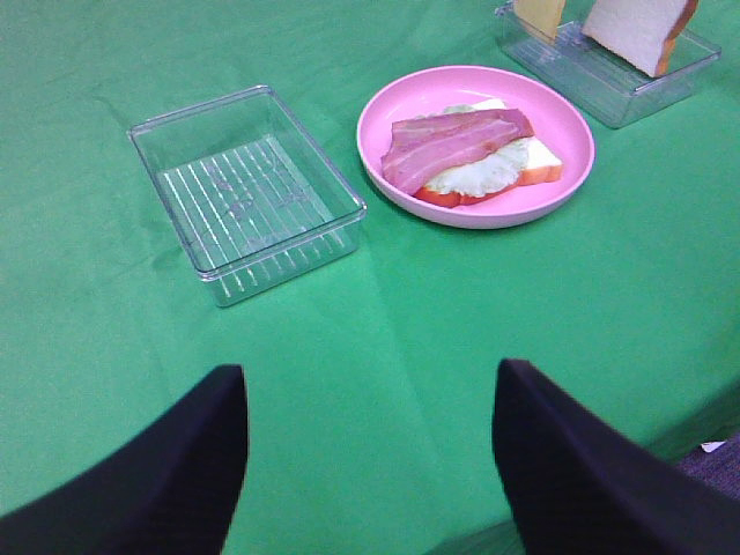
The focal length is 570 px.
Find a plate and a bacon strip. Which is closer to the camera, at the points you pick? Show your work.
Plate: at (433, 89), depth ≈ 57.7 cm
Bacon strip: at (437, 143), depth ≈ 49.7 cm
Depths: 49.7 < 57.7
Closer to the camera: bacon strip
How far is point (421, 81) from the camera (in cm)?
57.2
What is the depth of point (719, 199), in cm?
50.4
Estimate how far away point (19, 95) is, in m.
0.60
